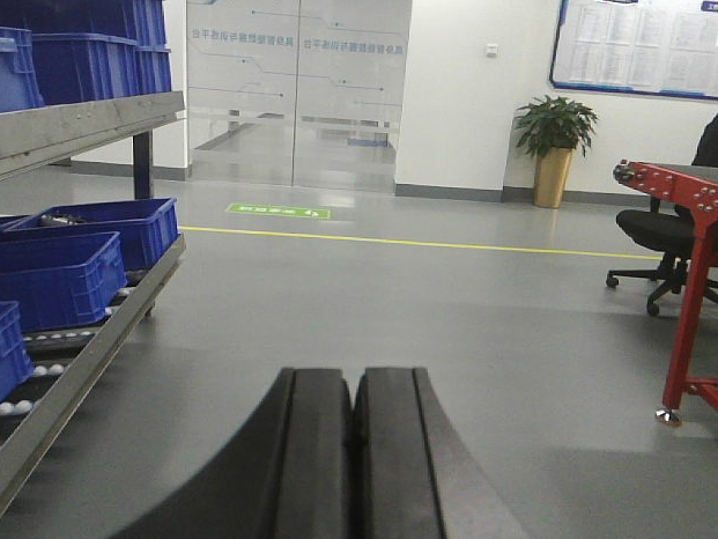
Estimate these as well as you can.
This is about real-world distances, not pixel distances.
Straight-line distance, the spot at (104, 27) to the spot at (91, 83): 45cm.
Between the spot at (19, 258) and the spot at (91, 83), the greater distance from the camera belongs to the spot at (19, 258).
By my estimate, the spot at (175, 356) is 203cm from the camera.
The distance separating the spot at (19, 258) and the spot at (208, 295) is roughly 99cm.
